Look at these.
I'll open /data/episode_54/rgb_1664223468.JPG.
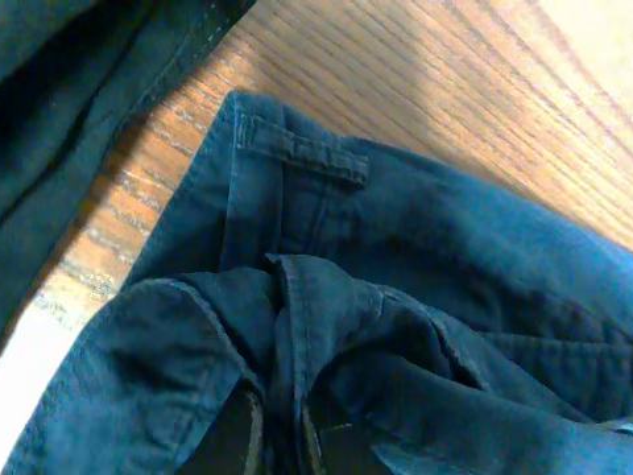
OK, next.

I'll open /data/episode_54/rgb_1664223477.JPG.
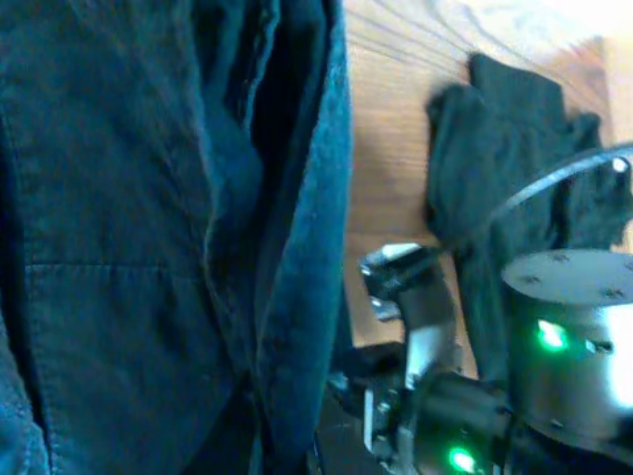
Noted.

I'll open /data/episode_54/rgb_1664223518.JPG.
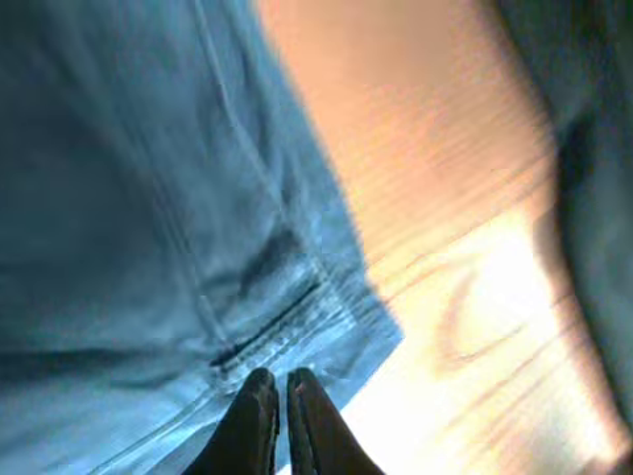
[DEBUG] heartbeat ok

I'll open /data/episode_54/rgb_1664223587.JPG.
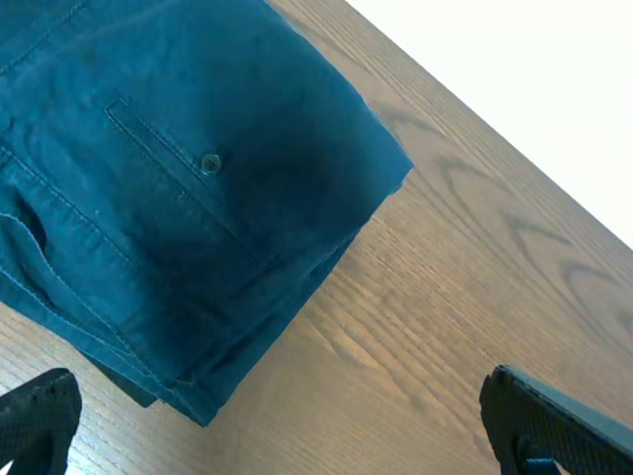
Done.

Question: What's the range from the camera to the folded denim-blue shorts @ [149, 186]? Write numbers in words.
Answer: twenty-five centimetres

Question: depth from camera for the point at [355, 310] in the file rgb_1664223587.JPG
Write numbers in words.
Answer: forty centimetres

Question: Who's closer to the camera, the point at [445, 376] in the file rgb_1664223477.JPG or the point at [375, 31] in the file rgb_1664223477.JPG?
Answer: the point at [445, 376] in the file rgb_1664223477.JPG

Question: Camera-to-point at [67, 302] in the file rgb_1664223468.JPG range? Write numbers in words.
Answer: thirteen centimetres

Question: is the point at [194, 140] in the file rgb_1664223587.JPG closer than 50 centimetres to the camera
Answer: yes

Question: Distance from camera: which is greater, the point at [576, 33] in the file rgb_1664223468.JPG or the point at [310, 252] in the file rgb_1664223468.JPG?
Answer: the point at [576, 33] in the file rgb_1664223468.JPG

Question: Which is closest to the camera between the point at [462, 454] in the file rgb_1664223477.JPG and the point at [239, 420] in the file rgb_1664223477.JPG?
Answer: the point at [239, 420] in the file rgb_1664223477.JPG

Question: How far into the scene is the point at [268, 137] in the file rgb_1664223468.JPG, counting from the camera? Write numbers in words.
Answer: fourteen centimetres

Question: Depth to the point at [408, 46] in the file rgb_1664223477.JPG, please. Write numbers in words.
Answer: forty-four centimetres

